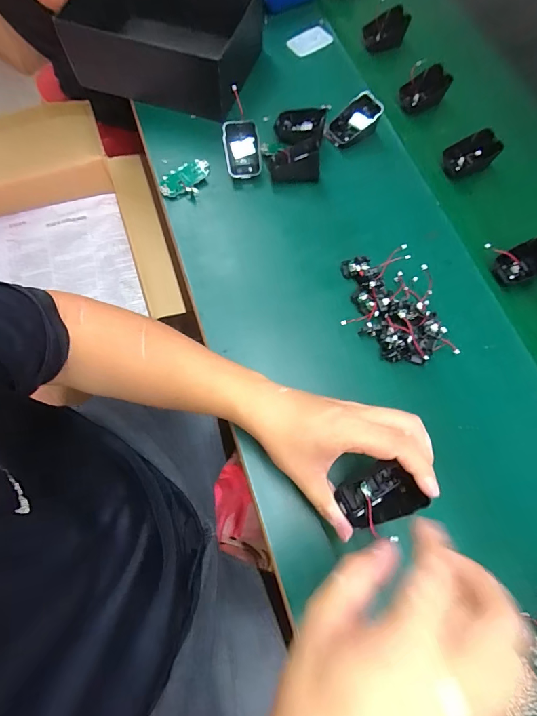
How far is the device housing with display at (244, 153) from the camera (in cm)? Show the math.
Opposite edges: (238, 120), (245, 180)
Actual size ≈ 8.0 cm
Size in pixels = √((245 − 238)² + (180 − 120)²) = 60 px
Focal length ≈ 380 px
Distance = focal length × actual size / size in pixels = 380 × 8.0 / 60 = 50.7 cm
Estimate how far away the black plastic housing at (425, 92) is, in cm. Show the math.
Opposite edges: (401, 110), (450, 74)
Actual size ≈ 9.1 cm
Size in pixels = √((450 − 401)² + (110 − 74)²) = 61 px
Distance = focal length × actual size / size in pixels = 380 × 9.1 / 61 = 56.7 cm
